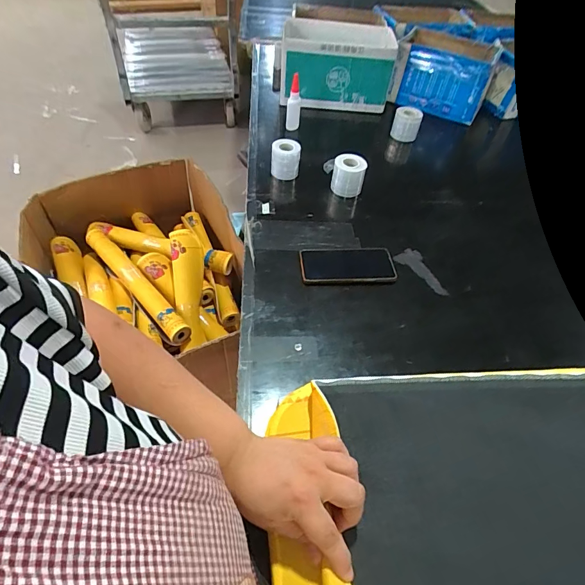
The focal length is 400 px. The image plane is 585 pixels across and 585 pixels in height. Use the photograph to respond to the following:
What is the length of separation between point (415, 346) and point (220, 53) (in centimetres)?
234.7

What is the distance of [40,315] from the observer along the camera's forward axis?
0.23m

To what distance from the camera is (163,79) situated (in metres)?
2.35

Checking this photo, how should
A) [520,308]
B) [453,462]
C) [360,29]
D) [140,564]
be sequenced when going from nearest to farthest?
1. [140,564]
2. [453,462]
3. [520,308]
4. [360,29]

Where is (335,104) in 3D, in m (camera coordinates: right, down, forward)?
(0.116, -0.504, 1.061)

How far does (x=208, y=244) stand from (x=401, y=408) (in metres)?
1.11

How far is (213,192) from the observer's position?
1.35 meters

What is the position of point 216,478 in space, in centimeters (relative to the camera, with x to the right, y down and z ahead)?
(-4.5, 11.0, 23.4)

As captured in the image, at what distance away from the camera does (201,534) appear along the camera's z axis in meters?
0.20

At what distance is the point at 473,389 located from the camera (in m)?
0.48

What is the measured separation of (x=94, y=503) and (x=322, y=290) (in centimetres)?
52.5

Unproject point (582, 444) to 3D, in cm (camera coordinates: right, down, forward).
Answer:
(33.2, 17.4, 45.3)

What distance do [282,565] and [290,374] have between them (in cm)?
24.4

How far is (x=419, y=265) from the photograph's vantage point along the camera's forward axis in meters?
0.72

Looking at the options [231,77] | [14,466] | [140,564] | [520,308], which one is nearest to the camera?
[14,466]

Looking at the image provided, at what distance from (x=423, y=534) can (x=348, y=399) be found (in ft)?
0.48

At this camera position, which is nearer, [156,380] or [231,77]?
[156,380]

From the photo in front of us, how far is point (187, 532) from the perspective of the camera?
0.644ft

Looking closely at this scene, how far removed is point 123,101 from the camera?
225.0cm

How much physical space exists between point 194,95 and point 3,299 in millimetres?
2445

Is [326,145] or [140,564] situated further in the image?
[326,145]

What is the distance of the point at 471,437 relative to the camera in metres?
0.45

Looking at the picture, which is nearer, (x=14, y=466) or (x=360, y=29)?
(x=14, y=466)
